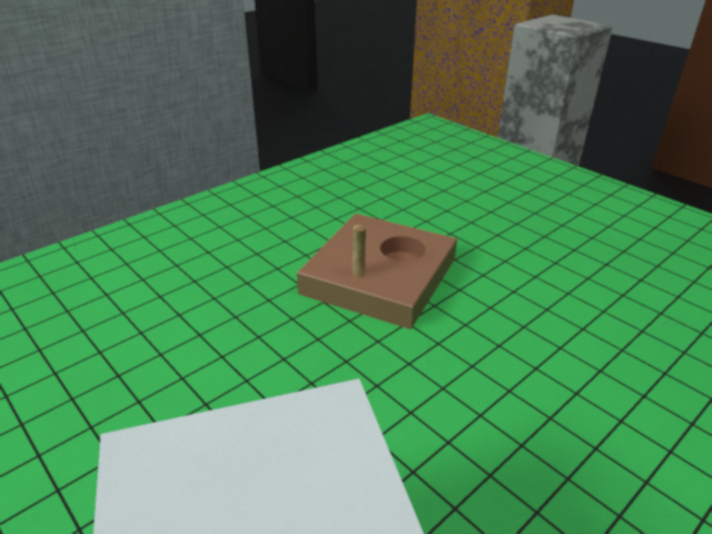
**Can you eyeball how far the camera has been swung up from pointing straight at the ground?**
55 degrees

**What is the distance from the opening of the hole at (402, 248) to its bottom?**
0.9 cm

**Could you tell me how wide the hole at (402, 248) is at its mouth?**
2.2 cm

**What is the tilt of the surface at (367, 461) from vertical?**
90 degrees

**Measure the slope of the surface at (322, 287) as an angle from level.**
90 degrees

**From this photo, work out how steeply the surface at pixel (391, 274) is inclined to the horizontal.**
0 degrees

